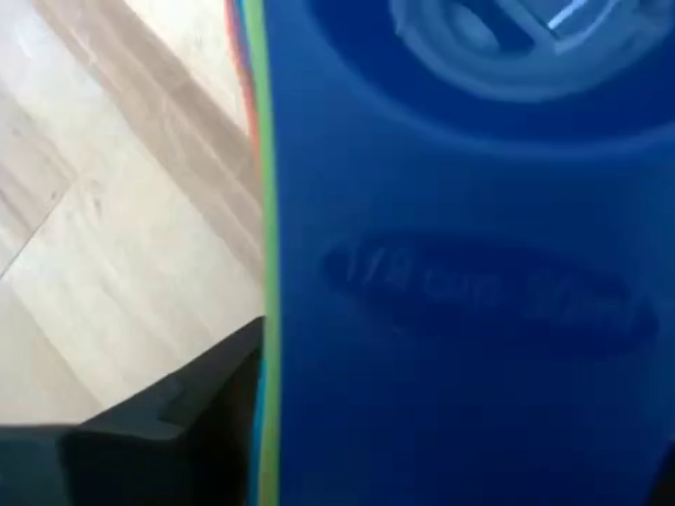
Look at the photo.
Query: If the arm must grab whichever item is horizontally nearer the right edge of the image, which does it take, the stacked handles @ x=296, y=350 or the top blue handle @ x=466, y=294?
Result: the top blue handle
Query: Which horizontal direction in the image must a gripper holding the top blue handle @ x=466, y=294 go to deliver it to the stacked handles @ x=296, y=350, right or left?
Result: left
